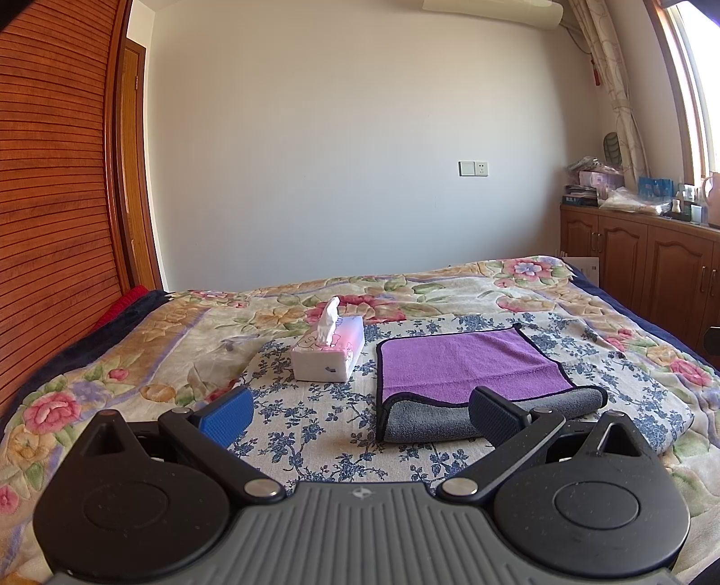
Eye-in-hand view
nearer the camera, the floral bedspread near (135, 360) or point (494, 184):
floral bedspread near (135, 360)
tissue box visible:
yes
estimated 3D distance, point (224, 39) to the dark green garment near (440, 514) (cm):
not in the image
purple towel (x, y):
(464, 360)
